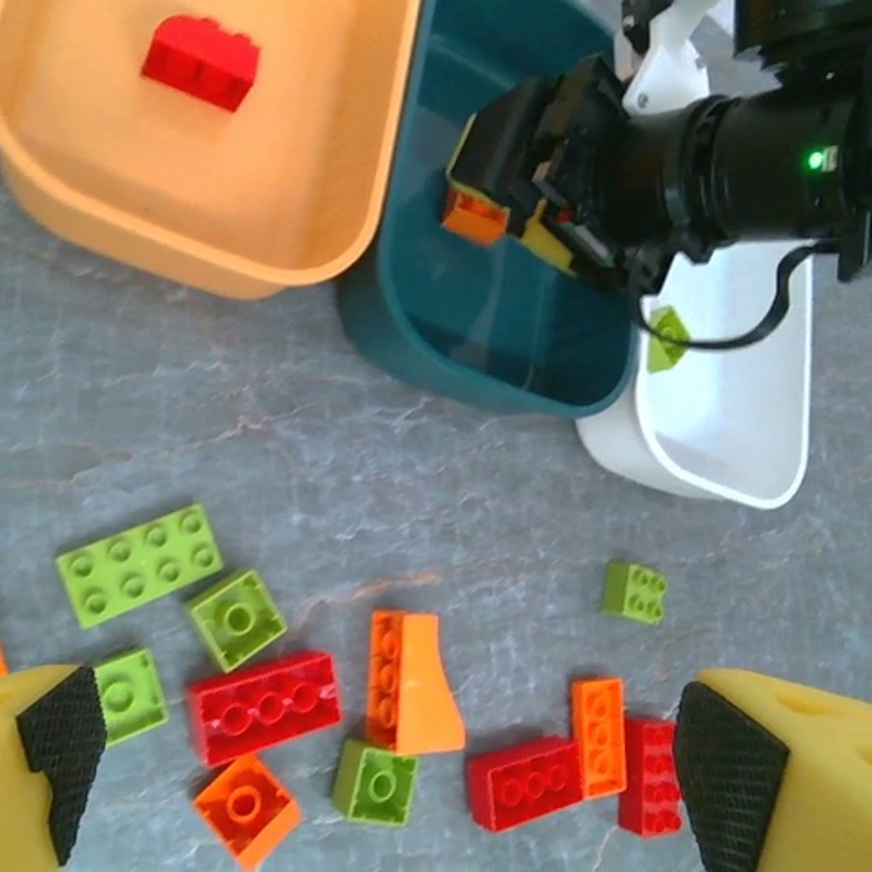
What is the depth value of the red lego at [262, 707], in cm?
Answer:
31 centimetres
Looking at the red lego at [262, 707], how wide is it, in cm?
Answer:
4 centimetres
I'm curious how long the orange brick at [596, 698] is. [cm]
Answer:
6 centimetres
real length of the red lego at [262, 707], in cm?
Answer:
7 centimetres
